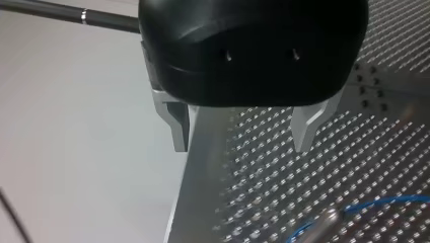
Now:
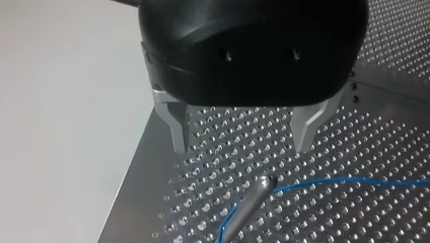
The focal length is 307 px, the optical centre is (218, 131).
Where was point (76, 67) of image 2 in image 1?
[114, 105]
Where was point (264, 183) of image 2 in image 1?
[332, 216]
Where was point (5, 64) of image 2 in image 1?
[48, 109]
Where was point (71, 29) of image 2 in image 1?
[103, 69]
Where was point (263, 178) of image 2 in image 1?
[331, 211]
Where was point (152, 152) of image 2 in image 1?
[198, 181]
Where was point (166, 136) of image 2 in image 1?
[209, 164]
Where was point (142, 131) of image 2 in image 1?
[184, 161]
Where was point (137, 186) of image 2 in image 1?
[189, 217]
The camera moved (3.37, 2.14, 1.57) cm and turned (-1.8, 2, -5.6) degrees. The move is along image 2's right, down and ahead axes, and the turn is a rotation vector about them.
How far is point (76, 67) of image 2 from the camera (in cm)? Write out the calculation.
Match in image 1: (114, 105)
Lens distortion: small
Corrected for the turn = (114, 105) rotated by (1.8, -2, 5.6) degrees = (105, 84)
Parallax in x = 105 - 76 = 29 px
Pixels from centre = 105 - 218 = -113 px
Depth = (focal length * move right - pixels from centre * move ahead) / parallax = (307 * 3.37 - (-113) * 1.57) / 29 = (1034.59 - (-177.41)) / 29 = 1212 / 29 = 41.8 cm
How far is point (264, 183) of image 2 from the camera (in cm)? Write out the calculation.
Match in image 1: (332, 216)
Lens distortion: small
Corrected for the turn = (332, 216) rotated by (1.8, -2, 5.6) degrees = (311, 215)
Parallax in x = 311 - 264 = 47 px
Pixels from centre = 311 - 218 = 93 px
Depth = (focal length * move right - pixels from centre * move ahead) / parallax = (307 * 3.37 - 93 * 1.57) / 47 = (1034.59 - 146.01) / 47 = 888.58 / 47 = 18.9 cm
